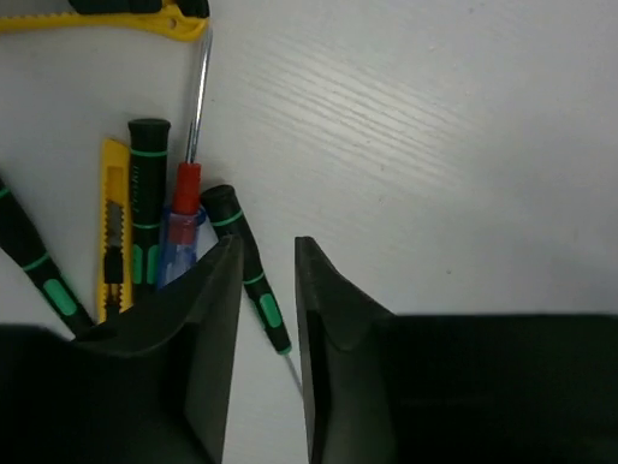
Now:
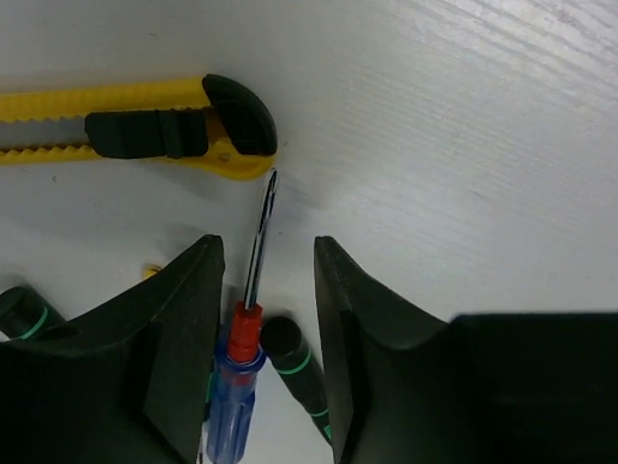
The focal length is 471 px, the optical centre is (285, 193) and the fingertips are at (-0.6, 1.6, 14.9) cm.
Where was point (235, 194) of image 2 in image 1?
[178, 52]
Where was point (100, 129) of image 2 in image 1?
out of view
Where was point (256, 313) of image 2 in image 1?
[196, 169]
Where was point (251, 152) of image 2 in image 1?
[192, 15]
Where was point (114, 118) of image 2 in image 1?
out of view
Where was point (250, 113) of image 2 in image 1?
out of view
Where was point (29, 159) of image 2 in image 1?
[18, 25]
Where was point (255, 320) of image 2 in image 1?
[195, 176]
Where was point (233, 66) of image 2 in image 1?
out of view
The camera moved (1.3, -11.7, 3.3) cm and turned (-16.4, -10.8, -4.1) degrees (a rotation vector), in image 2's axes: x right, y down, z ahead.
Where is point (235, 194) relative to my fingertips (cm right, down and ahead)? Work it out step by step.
In image 1: (178, 52)
Lens distortion: small
With the camera's turn undone = (178, 52) rotated by (16.4, 10.8, 4.1) degrees = (277, -113)
Shift in y = -113 - 194 = -307 px
Pixels from centre = -113 - 193 = -306 px
Depth = (focal length * move down - pixels from centre * move ahead) / shift = (471 * (-11.7) - (-306) * 3.3) / (-307) = (-5510.7 - (-1009.8)) / (-307) = -4500.9 / (-307) = 14.7 cm
Right of the camera = (x - centre x) * depth / focal length = (235 - 285) * 14.7 / 471 = -1.6 cm
Down from the camera = (y - centre y) * depth / focal length = (194 - 193) * 14.7 / 471 = 0.0 cm
From the fingertips = (right, down, depth) - fingertips = (-1.6, 0.0, 14.7) - (-0.6, 1.6, 14.9) = (-1.0, -1.6, -0.2) cm
Between the fingers? maybe
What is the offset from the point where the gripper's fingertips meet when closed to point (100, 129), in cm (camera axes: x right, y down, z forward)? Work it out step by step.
In image 1: out of view, so can't triangulate
Depth: about 13.2 cm
Right of the camera = (x - centre x) * depth / focal length = (100 - 285) * 13.2 / 471 = -5.2 cm
Down from the camera = (y - centre y) * depth / focal length = (129 - 193) * 13.2 / 471 = -1.8 cm
From the fingertips = (right, down, depth) - fingertips = (-5.2, -1.8, 13.2) - (-0.6, 1.6, 14.9) = (-4.6, -3.4, -1.7) cm
Between the fingers? no
